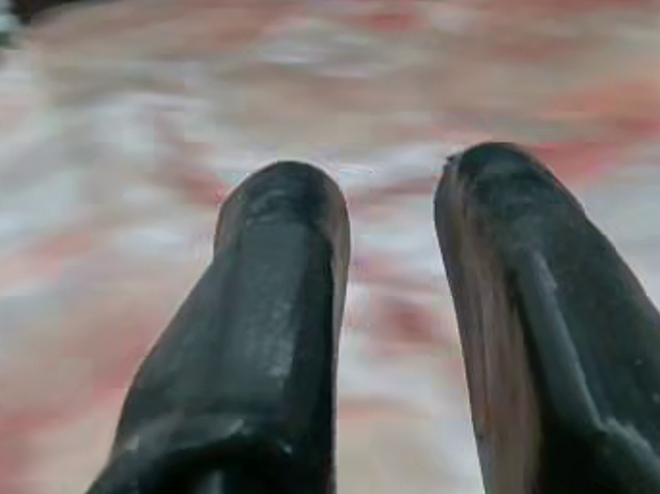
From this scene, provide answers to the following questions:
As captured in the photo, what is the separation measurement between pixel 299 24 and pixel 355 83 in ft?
0.792

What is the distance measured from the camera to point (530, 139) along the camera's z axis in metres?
0.413

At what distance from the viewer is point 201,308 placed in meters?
0.071

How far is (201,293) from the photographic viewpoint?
0.241ft

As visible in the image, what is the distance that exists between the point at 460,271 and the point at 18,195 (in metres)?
0.417

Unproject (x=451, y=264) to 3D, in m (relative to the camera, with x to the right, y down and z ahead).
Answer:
(0.015, 0.002, 0.095)

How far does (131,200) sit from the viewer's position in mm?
424

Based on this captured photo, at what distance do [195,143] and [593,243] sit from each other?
0.426 m

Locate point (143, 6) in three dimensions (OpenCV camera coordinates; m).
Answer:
(-0.208, -0.269, 0.885)

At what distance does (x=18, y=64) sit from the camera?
2.639 feet

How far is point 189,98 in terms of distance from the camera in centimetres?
56.3

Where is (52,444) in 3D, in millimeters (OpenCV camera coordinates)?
(-93, 67, 266)

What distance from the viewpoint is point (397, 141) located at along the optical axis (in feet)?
1.441

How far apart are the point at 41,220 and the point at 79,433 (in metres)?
0.184

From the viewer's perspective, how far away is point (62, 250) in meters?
0.385

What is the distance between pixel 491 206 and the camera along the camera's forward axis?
0.270 ft
